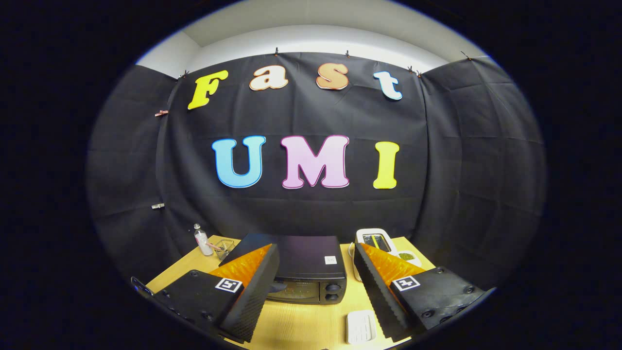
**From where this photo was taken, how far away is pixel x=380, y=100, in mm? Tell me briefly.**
The depth of pixel x=380, y=100 is 790 mm.

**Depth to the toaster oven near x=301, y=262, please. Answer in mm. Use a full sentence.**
From the lens, the toaster oven near x=301, y=262 is about 362 mm away.

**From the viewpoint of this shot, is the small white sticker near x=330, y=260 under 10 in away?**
Nope.

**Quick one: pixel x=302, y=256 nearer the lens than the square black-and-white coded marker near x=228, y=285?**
Nope.

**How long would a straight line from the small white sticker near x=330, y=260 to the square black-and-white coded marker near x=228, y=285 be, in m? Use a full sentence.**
The small white sticker near x=330, y=260 and the square black-and-white coded marker near x=228, y=285 are 0.37 m apart.

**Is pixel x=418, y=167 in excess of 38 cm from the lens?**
Yep.

